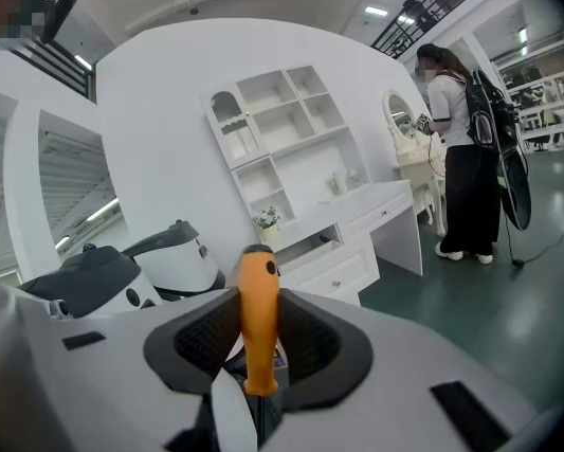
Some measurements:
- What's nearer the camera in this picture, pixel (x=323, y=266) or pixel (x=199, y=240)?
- pixel (x=323, y=266)
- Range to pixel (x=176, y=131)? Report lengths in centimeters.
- around 108.5 centimetres
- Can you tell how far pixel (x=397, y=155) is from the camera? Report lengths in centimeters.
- around 154.4 centimetres
